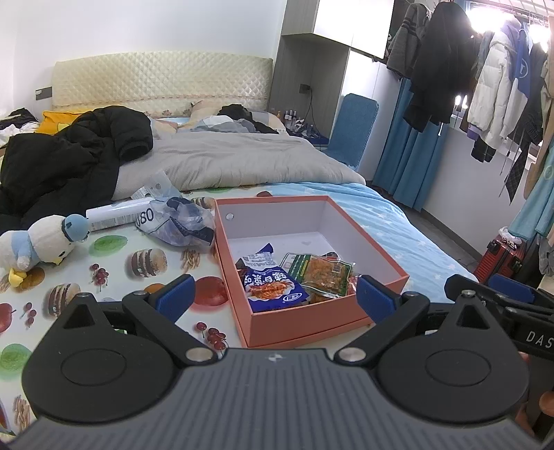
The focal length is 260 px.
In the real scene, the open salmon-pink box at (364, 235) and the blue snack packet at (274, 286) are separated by 23.7 centimetres, point to point.
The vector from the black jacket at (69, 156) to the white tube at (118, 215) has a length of 27.1 centimetres.
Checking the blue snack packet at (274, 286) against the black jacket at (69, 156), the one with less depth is the blue snack packet.
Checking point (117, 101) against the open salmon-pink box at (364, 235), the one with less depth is the open salmon-pink box at (364, 235).
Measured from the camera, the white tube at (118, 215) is 58.2 centimetres away.
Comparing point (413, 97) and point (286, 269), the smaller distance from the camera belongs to point (286, 269).
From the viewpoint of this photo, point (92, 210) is 54.9 centimetres away.
